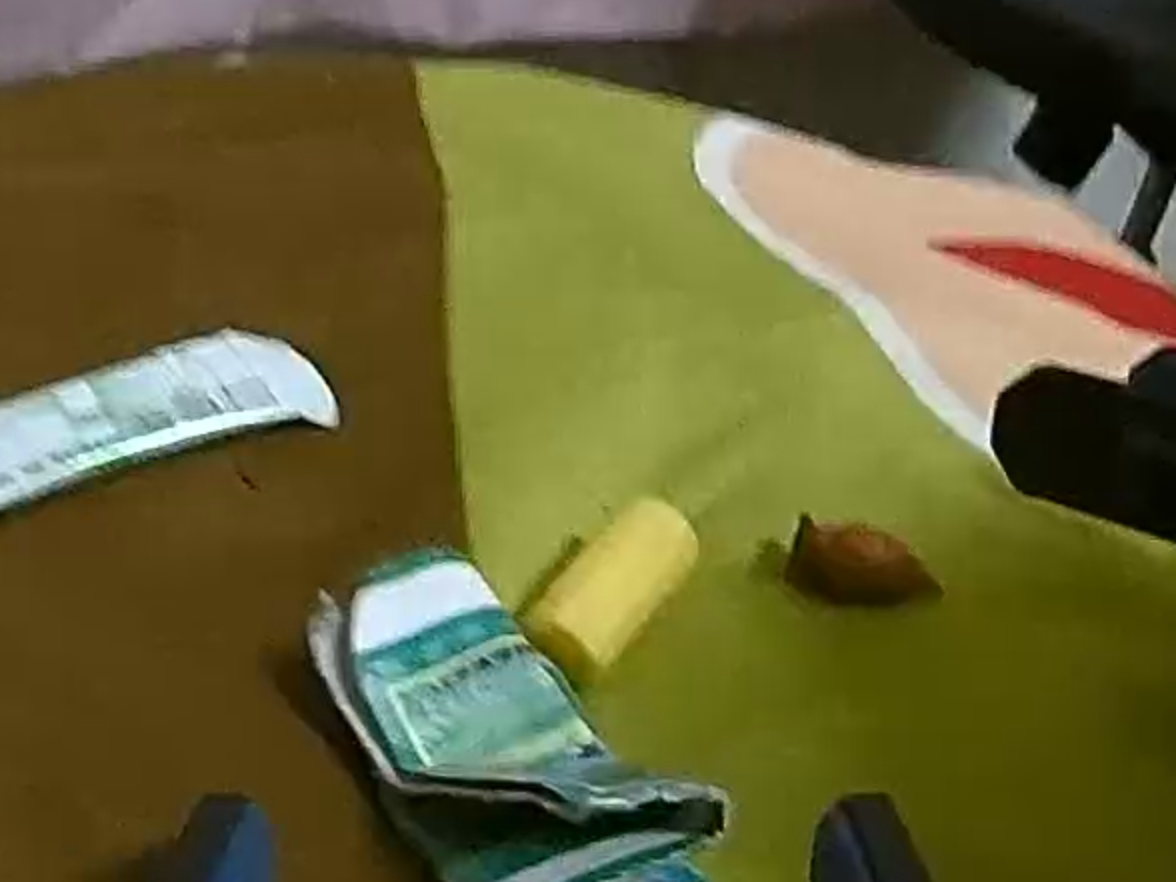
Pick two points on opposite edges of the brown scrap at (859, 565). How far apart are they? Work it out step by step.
True span ≈ 2.4 cm
Edges: (784, 556), (933, 575)
Span in pixels = √((933 − 784)² + (575 − 556)²) = 150 px
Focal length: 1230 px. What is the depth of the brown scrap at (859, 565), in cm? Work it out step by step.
Depth = focal length × true span / span in pixels = 1230 × 2.4 / 150 = 19.7 cm
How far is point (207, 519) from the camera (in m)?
0.177
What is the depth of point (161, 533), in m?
0.172
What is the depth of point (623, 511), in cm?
18.8
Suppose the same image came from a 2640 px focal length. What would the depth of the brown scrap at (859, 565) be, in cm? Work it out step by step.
Depth = focal length × true span / span in pixels = 2640 × 2.4 / 150 = 42.2 cm
